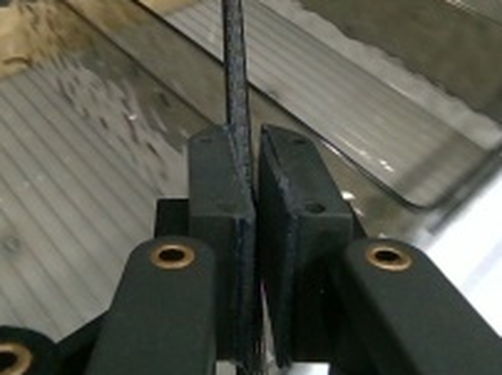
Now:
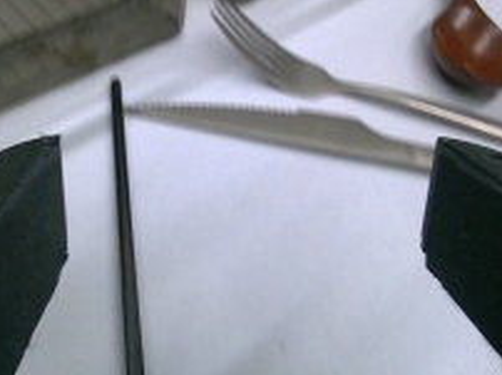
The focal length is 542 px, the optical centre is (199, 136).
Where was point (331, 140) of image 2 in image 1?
out of view
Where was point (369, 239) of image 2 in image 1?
out of view
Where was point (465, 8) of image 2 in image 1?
out of view
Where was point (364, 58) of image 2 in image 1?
out of view
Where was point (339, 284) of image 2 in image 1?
out of view
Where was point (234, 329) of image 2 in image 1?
out of view
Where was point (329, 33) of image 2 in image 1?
hidden
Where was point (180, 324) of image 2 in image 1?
out of view
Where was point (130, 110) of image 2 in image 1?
out of view
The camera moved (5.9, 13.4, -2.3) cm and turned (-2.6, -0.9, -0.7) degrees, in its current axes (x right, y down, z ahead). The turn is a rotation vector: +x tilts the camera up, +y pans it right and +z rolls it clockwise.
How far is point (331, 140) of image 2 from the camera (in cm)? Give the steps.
Same point in image 1: out of view, so can't triangulate
Estimated depth ~ 21.8 cm
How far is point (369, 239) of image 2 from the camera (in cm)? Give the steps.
Same point in image 1: out of view, so can't triangulate
Estimated depth ~ 19.2 cm
